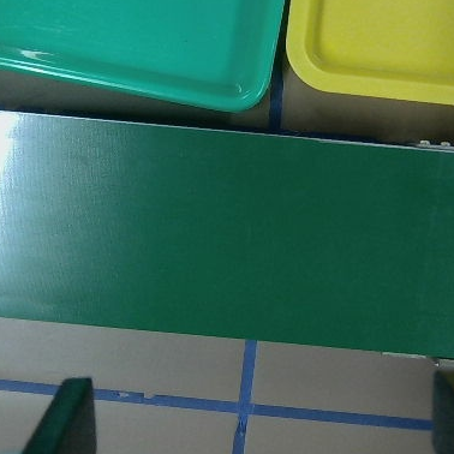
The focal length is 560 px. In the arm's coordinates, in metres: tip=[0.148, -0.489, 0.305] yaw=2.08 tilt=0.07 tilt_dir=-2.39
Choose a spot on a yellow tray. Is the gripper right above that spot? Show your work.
Yellow tray: pixel (441, 0)
Where the gripper would land: (242, 251)
Offset right in the image ≈ 0.162 m
Offset up in the image ≈ 0.188 m
Image right, in the arm's axes = (cos(yaw), sin(yaw)) = (cos(2.08), sin(2.08)) = (-0.487, 0.873)
Image up, in the arm's axes = (-sin(yaw), cos(yaw)) = (-0.873, -0.487)
Move = offset right · image right + offset up · image up = 0.162 · (-0.487, 0.873) + 0.188 · (-0.873, -0.487) = (-0.243, 0.050) m
New position = tip + move = (0.148, -0.489) + (-0.243, 0.050) = (-0.095, -0.439) m
Length of the move = √((-0.243)² + 0.050²) = 0.248 m
Lined up (within 0.02 m)? 0.248 ≥ 0.02, so no
